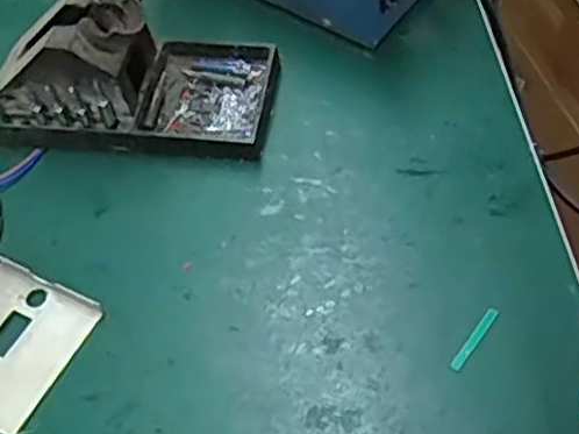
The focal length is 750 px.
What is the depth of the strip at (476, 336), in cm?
35.2
